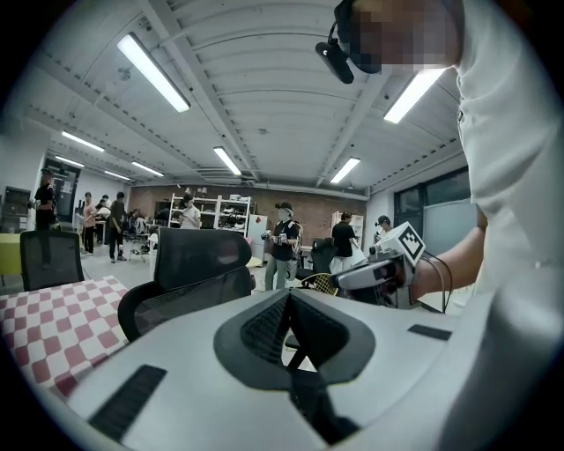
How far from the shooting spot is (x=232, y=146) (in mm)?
2575

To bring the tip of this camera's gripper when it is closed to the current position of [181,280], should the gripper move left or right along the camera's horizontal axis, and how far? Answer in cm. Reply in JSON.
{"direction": "left", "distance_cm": 25.9}

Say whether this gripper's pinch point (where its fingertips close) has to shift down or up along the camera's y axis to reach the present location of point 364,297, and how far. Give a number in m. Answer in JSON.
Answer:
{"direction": "down", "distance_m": 0.085}

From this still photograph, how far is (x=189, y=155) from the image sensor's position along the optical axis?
2.940 metres

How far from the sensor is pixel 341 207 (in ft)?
13.948

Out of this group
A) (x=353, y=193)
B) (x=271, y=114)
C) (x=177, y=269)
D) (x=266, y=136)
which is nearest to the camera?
(x=177, y=269)

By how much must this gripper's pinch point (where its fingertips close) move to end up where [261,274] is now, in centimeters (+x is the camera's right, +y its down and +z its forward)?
(-62.1, 121.5, 317.2)

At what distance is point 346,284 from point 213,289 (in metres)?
0.448

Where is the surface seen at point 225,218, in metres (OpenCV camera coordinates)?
(-1.868, -0.230, 3.933)

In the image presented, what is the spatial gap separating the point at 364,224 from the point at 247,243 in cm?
472.4

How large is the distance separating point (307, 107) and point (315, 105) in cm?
12.2

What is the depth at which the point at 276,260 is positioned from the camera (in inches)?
72.90

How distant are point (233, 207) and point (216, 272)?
13.031 ft

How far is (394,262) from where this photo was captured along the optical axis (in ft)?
0.637

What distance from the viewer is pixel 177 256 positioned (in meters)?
0.261

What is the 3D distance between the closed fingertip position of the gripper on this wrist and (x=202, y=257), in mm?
346

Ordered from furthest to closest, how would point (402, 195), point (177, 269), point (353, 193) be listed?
point (353, 193), point (402, 195), point (177, 269)

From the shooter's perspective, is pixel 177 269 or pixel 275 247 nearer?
pixel 177 269

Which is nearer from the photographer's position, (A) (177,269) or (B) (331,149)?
(A) (177,269)

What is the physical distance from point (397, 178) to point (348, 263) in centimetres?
258.2

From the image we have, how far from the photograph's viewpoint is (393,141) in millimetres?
1753

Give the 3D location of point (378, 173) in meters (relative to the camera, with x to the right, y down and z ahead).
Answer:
(2.504, -1.406, 3.004)

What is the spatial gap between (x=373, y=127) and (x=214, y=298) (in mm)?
2747

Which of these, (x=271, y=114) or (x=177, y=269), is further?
(x=271, y=114)

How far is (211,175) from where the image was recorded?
395.0cm

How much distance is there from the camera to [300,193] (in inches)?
169.40

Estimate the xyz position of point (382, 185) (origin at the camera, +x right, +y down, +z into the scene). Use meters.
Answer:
(2.917, -1.195, 3.359)
